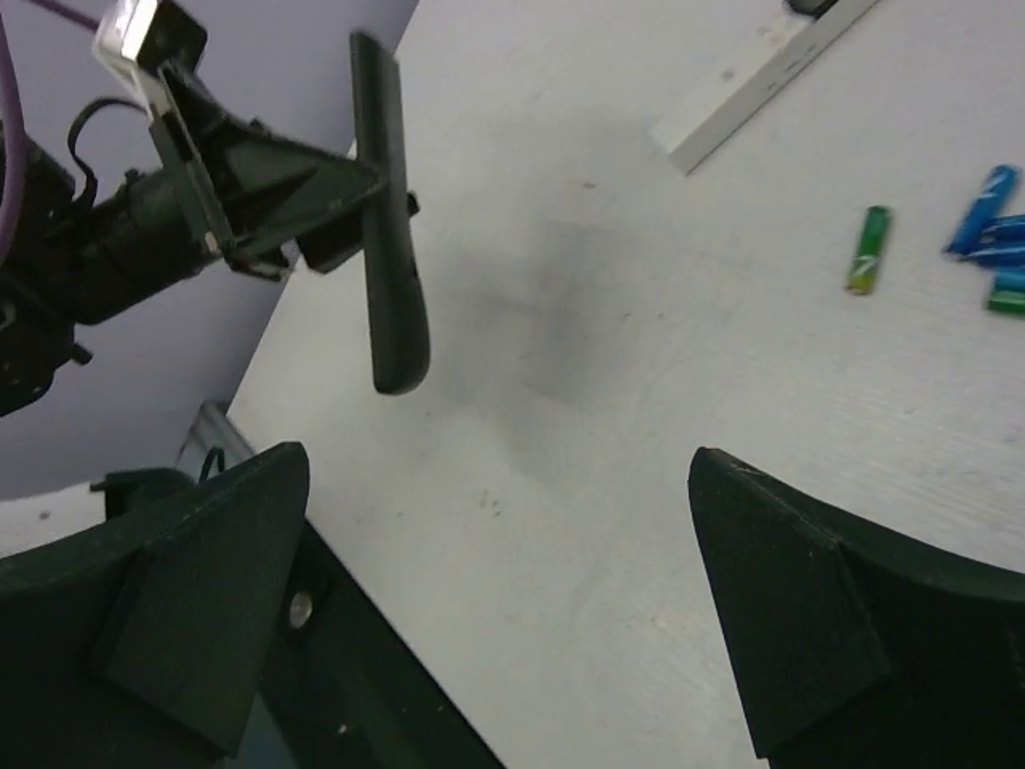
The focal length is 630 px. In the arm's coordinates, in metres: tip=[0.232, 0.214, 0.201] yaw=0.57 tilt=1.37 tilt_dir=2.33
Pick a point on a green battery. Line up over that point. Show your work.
Green battery: at (862, 273)
Spot straight below the gripper: (794, 561)
Error right in the picture ≈ 0.058 m
Error up in the picture ≈ 0.126 m
Picture right, in the arm's axes = (cos(yaw), sin(yaw)) = (cos(0.57), sin(0.57)) = (0.842, 0.540)
Picture up, in the arm's axes = (-sin(yaw), cos(yaw)) = (-0.540, 0.842)
Move = error right * picture right + error up * picture up = 0.058 * (0.842, 0.540) + 0.126 * (-0.540, 0.842) = (-0.019, 0.137) m
Target = tip + move = (0.232, 0.214) + (-0.019, 0.137) = (0.213, 0.351) m
Distance to move = sqrt((-0.019)^2 + 0.137^2) = 0.138 m
Lined up before the move (within 0.02 m)? 0.138 >= 0.02, so no
